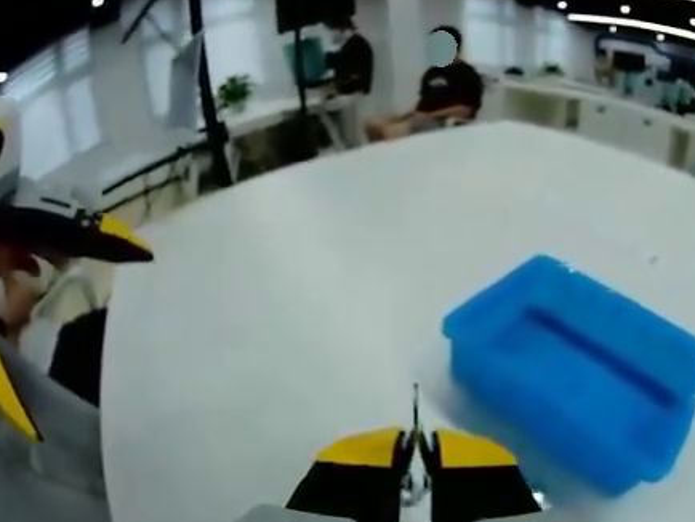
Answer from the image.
Give me the depth of the point at 463,346. Tell me briefly. Estimated at 0.20 m.
Give me the depth of the point at 548,56. Tell me briefly. Estimated at 4.18 m.
Give me the depth of the point at 396,77. Tell me briefly. Estimated at 3.76 m.
Give me the depth of the point at 236,116. Tell me briefly. Estimated at 2.33 m.
Give me the depth of the point at 255,144. Tell me briefly. Estimated at 2.68 m.
Give me the depth of the point at 132,329. Tell me briefly. Estimated at 0.34 m.
How far back from the lens is the point at 506,333? Tell me briefly. About 0.25 m from the camera.
Give an estimate of the distance between the point at 396,77 and the point at 463,346. Answer in a sentence. That's roughly 4.28 m.
